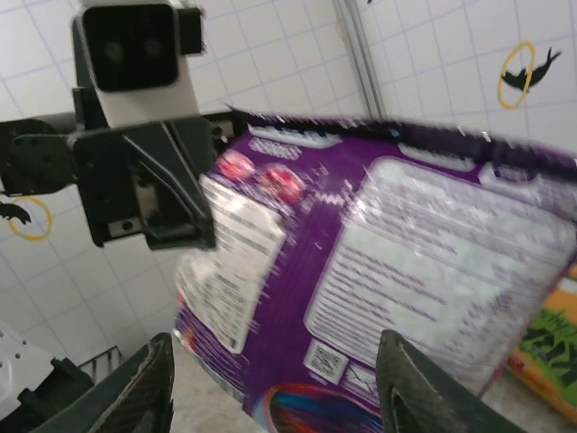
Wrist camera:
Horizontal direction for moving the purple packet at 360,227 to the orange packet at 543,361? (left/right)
right
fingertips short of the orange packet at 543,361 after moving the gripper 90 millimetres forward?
yes
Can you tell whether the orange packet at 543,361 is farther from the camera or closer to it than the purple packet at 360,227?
farther
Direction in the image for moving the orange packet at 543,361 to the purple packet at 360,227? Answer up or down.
up
